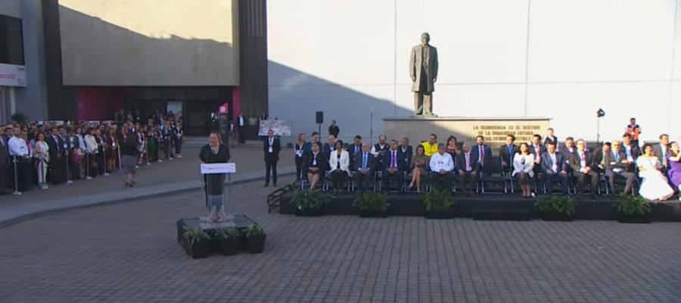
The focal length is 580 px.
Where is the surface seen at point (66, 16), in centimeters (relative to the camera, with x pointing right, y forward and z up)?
(-1627, 3425, 801)

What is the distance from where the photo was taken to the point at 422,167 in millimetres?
14117

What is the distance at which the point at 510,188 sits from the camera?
1382cm

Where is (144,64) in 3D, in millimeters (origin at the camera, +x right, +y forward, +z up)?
(-11583, 34062, 5155)

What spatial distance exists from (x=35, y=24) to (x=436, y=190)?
3170 cm

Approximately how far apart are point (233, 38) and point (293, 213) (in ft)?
74.9

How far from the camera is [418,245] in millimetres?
9492

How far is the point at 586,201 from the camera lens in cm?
1180

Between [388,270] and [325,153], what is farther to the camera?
[325,153]

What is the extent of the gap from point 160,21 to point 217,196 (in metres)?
26.7

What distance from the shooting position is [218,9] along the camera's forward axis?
32906 mm

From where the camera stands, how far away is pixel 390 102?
31500 millimetres

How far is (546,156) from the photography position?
43.5ft

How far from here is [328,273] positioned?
7734mm

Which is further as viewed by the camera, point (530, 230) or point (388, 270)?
point (530, 230)

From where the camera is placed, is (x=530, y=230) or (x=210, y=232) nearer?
(x=210, y=232)

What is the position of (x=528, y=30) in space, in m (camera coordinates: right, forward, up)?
(9.66, 29.66, 6.20)

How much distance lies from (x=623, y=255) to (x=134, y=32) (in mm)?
31173

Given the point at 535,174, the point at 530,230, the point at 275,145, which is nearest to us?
the point at 530,230

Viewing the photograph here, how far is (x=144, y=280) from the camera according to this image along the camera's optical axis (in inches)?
293

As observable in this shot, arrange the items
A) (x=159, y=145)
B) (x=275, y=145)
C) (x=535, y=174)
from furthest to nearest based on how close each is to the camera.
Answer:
(x=159, y=145)
(x=275, y=145)
(x=535, y=174)

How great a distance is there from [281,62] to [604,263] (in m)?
26.3

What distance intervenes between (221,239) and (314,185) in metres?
5.78
